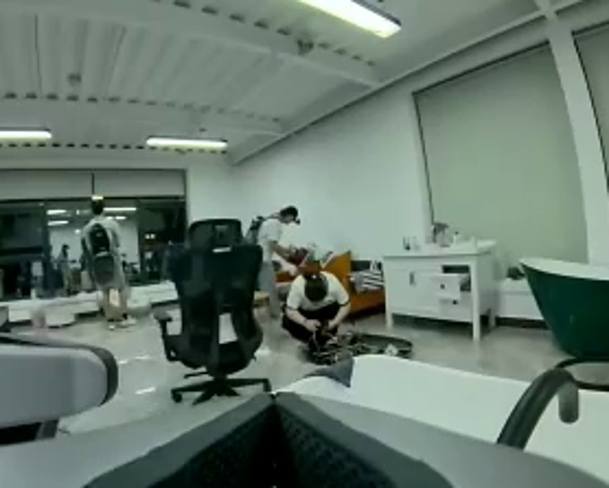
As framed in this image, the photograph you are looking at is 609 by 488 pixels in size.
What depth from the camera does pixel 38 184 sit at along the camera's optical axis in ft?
13.472

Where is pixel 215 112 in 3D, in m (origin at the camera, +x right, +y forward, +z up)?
(-1.226, 4.313, 1.843)

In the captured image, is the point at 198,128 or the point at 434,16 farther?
the point at 198,128

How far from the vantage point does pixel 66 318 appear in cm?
435.3

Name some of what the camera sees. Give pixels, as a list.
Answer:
- spout (539, 405)

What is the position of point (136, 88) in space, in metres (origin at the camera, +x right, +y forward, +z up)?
(-1.910, 3.293, 1.793)

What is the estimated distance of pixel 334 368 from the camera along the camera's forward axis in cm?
104.7

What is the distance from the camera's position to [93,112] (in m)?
3.396

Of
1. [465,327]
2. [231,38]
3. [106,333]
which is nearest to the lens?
[231,38]

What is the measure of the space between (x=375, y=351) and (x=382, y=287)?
144.8cm

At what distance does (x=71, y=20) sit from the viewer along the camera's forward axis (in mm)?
1949

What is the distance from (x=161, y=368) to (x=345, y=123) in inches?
144.87

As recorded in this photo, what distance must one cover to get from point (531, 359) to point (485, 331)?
728 millimetres

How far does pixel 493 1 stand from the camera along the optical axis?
230.9 centimetres

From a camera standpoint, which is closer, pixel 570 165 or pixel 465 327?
pixel 570 165

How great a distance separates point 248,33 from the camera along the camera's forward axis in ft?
8.127

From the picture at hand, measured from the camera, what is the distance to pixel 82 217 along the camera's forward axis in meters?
4.544

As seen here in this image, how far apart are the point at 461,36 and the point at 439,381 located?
125.91 inches
